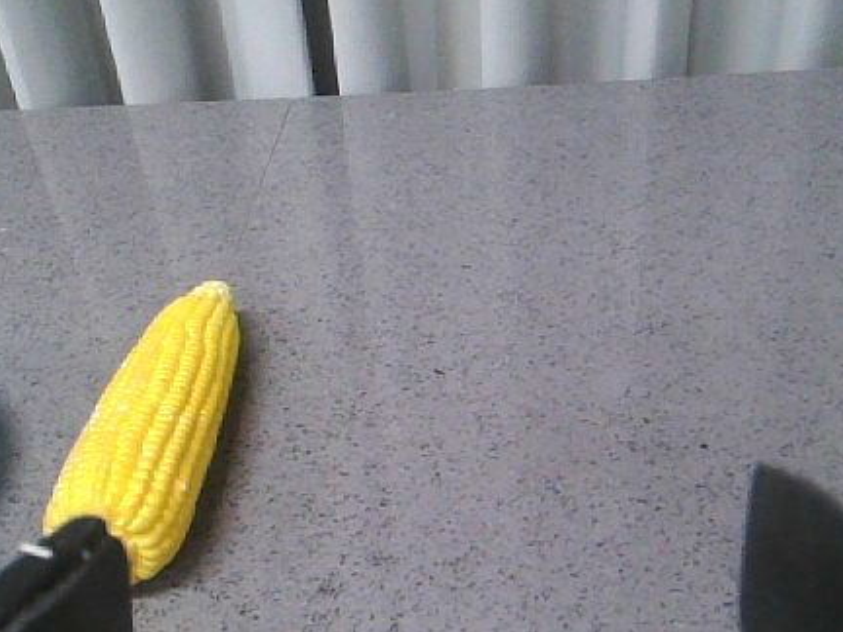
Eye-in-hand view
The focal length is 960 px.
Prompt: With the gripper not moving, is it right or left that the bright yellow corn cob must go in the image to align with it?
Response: right

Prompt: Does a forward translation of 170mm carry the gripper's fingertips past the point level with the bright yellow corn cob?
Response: Nope.

